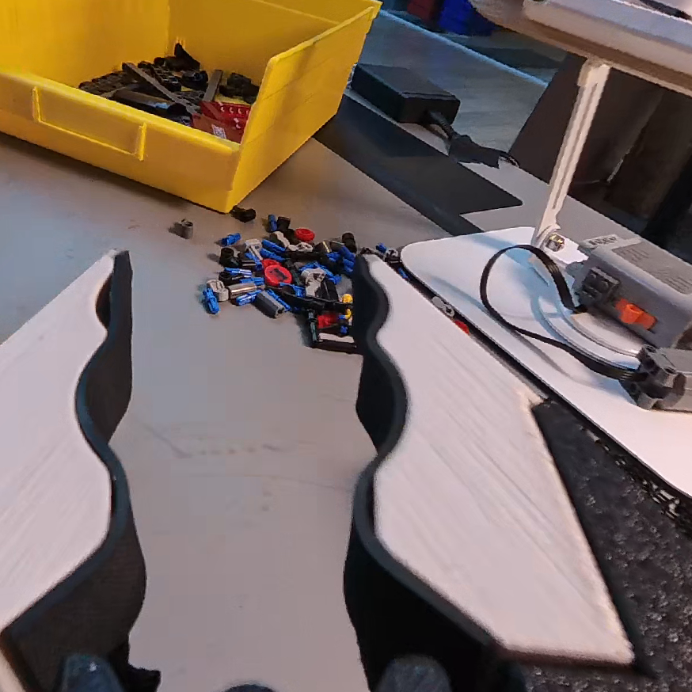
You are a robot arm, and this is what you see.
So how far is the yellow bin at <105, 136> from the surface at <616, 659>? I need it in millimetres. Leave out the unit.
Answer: 389
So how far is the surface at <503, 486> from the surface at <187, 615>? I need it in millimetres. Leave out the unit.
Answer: 147
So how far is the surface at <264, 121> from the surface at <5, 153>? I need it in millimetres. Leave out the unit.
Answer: 176
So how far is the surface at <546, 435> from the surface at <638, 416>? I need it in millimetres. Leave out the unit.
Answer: 277
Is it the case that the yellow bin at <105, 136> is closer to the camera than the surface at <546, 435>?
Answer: No
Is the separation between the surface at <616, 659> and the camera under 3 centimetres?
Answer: No
